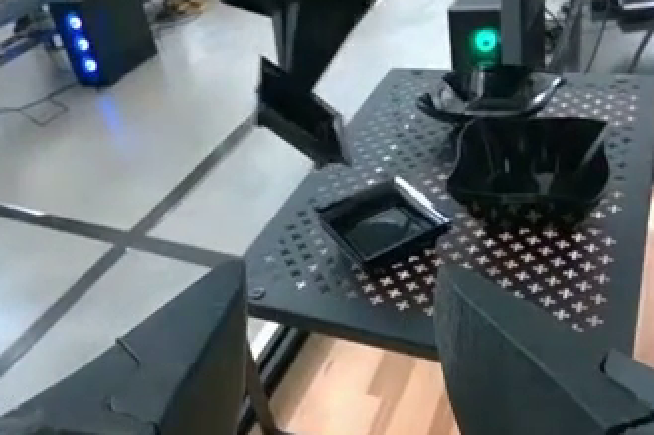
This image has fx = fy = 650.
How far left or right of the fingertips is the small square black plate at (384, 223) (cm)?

4.4 cm to the right

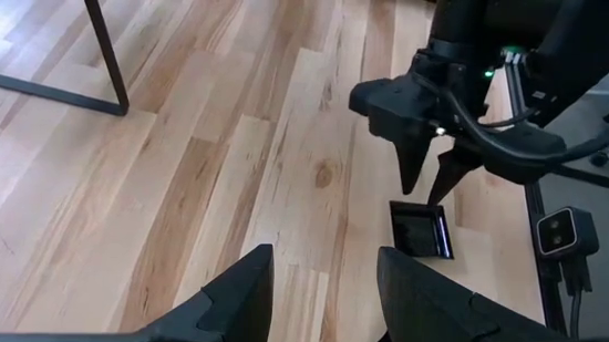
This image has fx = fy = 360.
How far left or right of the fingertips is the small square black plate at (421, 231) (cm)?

12.0 cm to the right

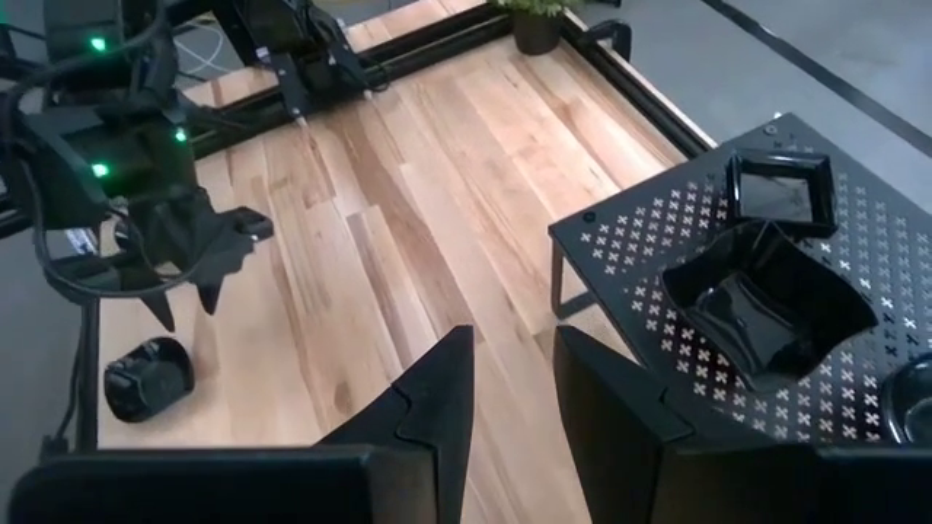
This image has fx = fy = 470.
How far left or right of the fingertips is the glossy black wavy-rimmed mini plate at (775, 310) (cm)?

17.8 cm to the right

